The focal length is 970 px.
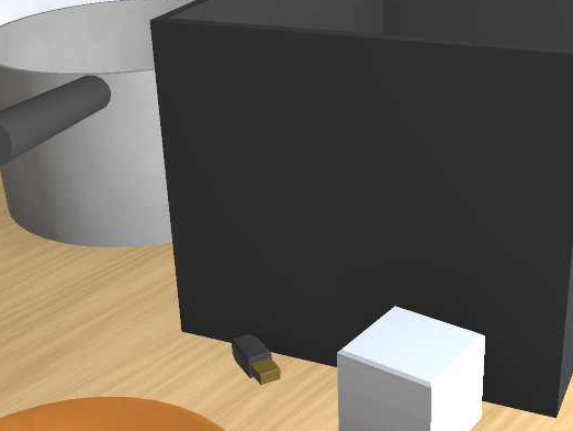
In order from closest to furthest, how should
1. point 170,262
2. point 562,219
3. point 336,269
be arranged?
point 562,219 < point 336,269 < point 170,262

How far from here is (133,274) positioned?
587 mm

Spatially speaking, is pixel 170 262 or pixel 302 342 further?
pixel 170 262

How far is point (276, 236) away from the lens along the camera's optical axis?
47.2 centimetres

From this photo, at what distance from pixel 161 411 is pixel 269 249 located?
0.315 ft

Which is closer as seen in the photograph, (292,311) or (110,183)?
(292,311)

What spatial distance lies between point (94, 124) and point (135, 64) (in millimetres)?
194

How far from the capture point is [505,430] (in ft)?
1.436

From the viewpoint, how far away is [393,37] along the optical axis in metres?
0.407

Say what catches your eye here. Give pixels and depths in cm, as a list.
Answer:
- plug [255,358]: 47.9 cm
- cube [411,387]: 39.9 cm

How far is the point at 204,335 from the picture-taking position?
0.519 metres

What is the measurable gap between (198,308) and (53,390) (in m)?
0.085

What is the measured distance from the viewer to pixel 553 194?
401 mm

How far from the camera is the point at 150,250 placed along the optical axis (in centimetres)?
61.5

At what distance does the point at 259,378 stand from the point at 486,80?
7.13 inches

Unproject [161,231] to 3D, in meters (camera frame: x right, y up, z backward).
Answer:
(-0.080, -0.010, -0.619)

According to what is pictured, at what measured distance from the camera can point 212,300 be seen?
50.7 centimetres

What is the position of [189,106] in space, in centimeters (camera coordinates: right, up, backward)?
(-4.6, 5.2, -46.3)
